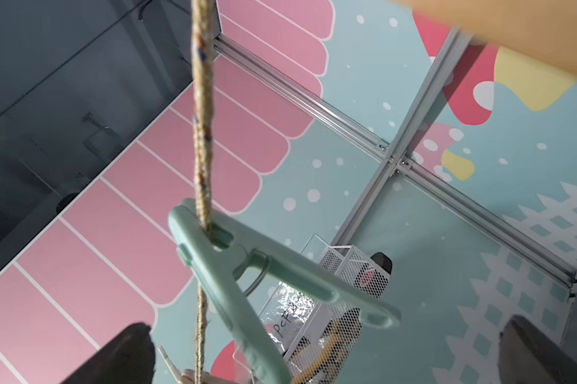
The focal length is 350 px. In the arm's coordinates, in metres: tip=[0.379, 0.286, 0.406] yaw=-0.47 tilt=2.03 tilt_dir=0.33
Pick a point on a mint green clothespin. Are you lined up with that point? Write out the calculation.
Mint green clothespin: at (217, 256)
Going straight down, the gripper lands at: (324, 349)
Gap right in the picture ≈ 0.000 m
Gap up in the picture ≈ 0.000 m
Picture right, in the arm's axes = (cos(yaw), sin(yaw)) = (cos(-0.47), sin(-0.47)) = (0.892, -0.453)
Picture up, in the arm's axes = (-sin(yaw), cos(yaw)) = (0.453, 0.892)
Move = gap right × picture right + gap up × picture up = 0.000 × (0.892, -0.453) + 0.000 × (0.453, 0.892) = (0.000, 0.000) m
Target = tip + move = (0.379, 0.286) + (0.000, 0.000) = (0.379, 0.286) m
Distance to move = √(0.000² + 0.000²) = 0.000 m
Lined up (within 0.02 m)? 0.000 < 0.02, so yes
